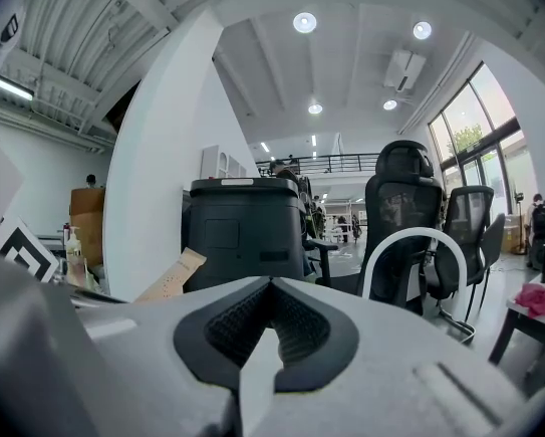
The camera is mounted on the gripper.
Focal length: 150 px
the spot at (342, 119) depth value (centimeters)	461.2
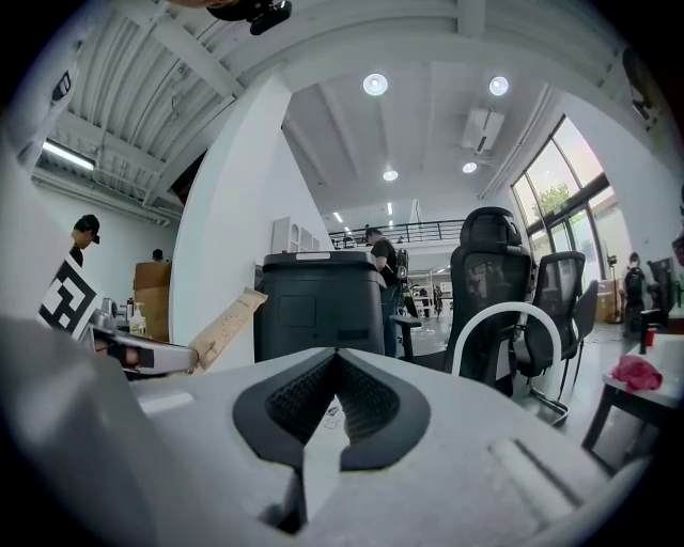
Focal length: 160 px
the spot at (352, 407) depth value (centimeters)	8.4
